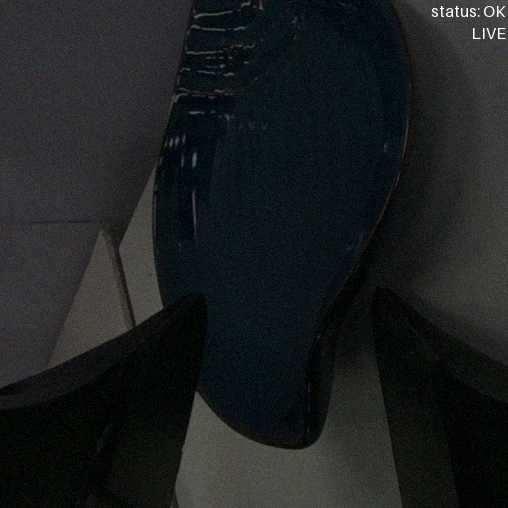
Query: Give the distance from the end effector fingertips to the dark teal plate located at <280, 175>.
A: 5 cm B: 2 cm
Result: A
